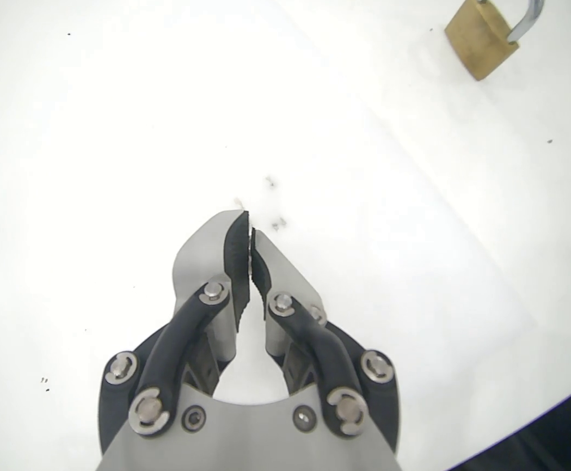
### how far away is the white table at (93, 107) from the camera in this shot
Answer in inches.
7.1 in from the camera.

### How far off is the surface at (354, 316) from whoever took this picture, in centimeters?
Its depth is about 17.3 cm.

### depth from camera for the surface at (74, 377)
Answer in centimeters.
Approximately 17.0 cm.

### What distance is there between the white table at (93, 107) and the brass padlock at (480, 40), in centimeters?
Close to 27.0 cm.

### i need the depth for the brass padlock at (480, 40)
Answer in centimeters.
Close to 16.2 cm.

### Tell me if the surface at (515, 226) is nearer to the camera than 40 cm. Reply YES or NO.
YES

